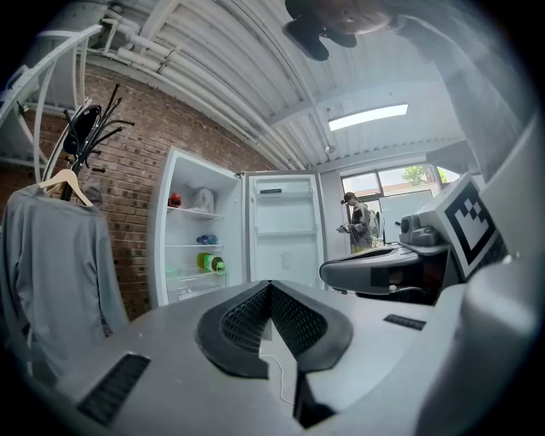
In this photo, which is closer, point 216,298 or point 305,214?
point 216,298

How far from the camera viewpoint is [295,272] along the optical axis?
2.280ft

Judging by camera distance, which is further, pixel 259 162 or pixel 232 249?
pixel 259 162

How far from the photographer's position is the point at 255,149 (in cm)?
208.4

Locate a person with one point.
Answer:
(358,224)

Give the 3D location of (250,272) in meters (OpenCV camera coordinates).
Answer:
(-0.116, 0.316, 0.693)

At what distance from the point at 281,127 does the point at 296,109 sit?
50.5cm

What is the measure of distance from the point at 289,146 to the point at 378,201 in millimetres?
2593

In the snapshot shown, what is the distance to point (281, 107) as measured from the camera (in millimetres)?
1596

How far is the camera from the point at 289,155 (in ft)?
7.861

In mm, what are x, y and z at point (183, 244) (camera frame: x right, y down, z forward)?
(-652, 210, 838)

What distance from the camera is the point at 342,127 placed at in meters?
1.532

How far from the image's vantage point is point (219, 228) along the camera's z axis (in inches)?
35.48

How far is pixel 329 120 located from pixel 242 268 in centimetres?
209.0

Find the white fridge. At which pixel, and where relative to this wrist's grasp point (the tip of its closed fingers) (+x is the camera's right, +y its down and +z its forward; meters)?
[200, 238], offset (-0.539, 0.114, 0.780)

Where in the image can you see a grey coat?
(51, 255)

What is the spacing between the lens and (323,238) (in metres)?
0.718

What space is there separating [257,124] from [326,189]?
96.31 inches

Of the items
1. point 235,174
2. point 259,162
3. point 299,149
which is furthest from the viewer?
point 299,149

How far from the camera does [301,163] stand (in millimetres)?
2955
